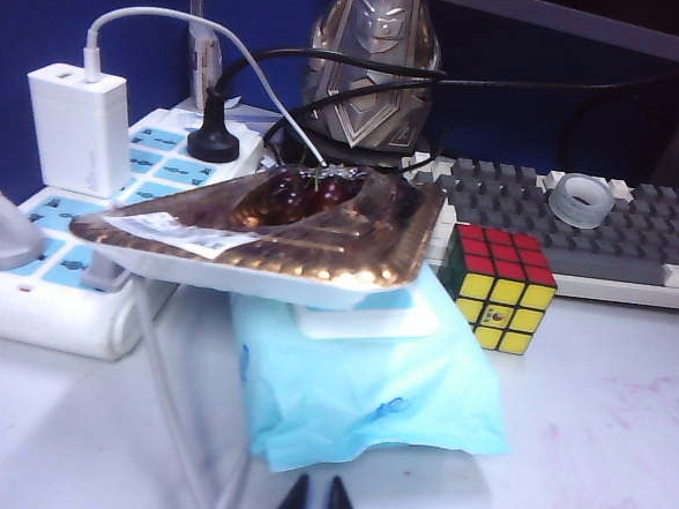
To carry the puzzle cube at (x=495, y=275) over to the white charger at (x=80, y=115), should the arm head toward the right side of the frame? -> No
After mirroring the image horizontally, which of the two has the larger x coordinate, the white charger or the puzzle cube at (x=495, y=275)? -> The white charger
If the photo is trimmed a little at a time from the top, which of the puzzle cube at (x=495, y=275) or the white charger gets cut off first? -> The white charger
